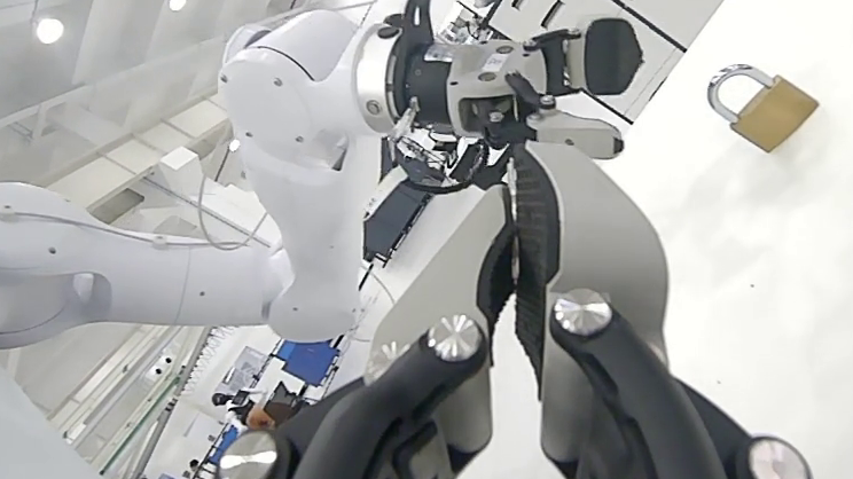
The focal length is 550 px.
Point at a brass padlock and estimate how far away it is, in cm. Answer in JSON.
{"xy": [776, 110], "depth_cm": 34.0}
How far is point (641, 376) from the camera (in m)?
0.074
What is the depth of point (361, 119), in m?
0.375
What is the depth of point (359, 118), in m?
0.375
